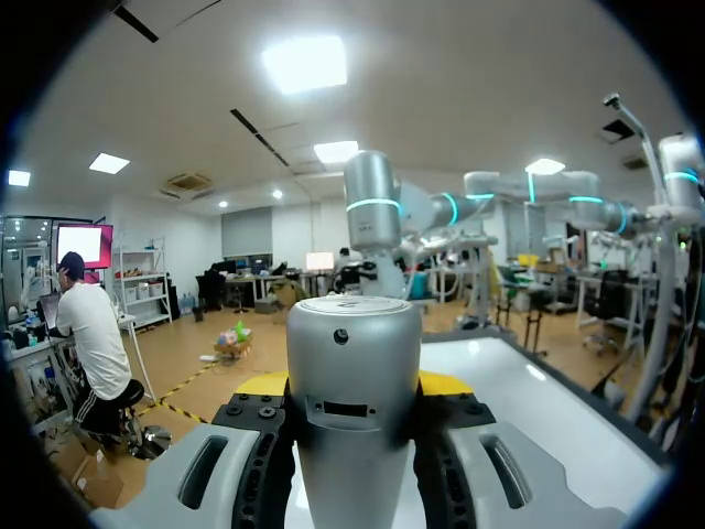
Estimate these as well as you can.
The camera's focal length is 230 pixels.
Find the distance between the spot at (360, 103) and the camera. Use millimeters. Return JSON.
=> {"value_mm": 1920}
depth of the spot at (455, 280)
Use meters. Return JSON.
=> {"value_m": 4.715}
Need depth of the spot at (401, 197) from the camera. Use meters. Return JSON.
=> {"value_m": 0.460}
